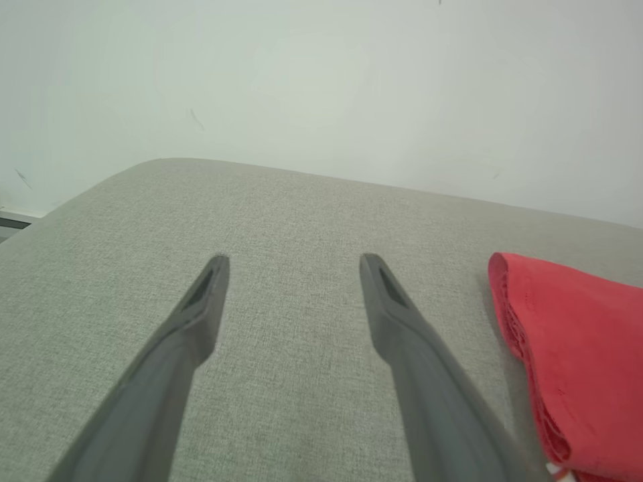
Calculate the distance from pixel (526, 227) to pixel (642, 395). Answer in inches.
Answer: They're about 9.9 in apart.
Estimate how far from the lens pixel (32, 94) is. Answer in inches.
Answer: About 24.0 in from the camera.
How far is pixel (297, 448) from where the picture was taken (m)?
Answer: Around 0.166 m.
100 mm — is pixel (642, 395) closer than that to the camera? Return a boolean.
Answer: false
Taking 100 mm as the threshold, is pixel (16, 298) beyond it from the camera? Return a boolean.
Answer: true
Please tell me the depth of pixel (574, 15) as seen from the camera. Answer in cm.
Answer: Looks like 52.4 cm.
